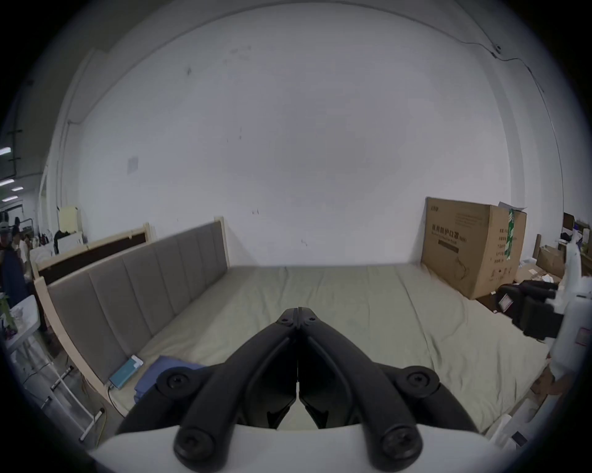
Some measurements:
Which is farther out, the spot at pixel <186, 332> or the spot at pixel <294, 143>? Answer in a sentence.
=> It would be the spot at pixel <294, 143>.
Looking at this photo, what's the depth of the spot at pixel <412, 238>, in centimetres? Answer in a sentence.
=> It's about 114.1 cm away.
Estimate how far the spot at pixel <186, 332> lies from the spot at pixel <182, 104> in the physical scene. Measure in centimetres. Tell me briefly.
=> Just about 169.7 cm.
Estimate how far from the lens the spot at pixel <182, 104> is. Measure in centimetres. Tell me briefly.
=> About 101.6 cm from the camera.
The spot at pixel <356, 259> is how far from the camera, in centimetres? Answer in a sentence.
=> It's 121.0 cm away.
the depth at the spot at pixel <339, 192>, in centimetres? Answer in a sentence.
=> I'd say 111.9 cm.
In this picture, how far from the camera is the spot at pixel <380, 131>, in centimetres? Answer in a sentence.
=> I'd estimate 99.2 cm.
